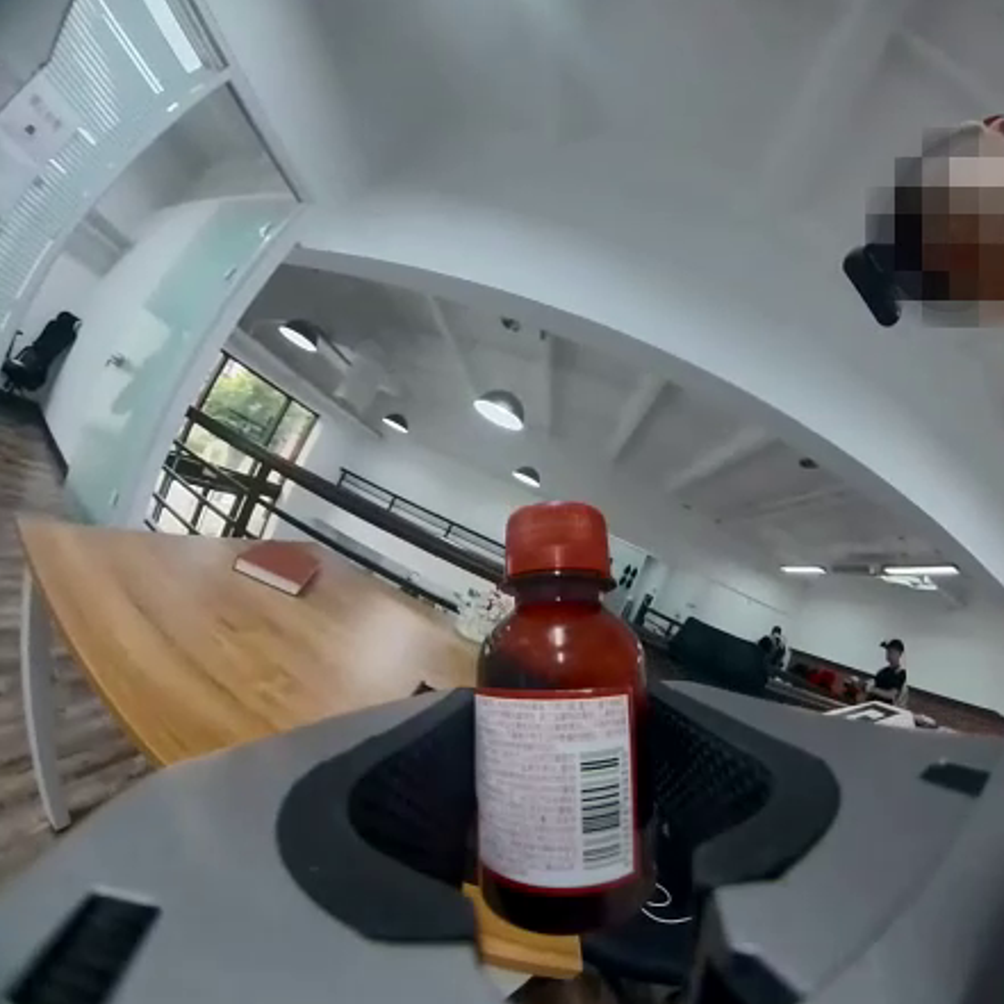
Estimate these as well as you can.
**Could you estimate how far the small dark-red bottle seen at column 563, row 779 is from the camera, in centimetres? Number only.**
6.8

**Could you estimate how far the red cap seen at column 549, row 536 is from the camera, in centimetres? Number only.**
9.2

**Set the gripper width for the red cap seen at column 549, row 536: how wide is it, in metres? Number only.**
0.019

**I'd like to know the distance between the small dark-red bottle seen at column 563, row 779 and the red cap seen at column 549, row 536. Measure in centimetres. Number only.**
6.1

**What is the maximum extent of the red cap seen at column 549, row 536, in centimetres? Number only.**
2.8

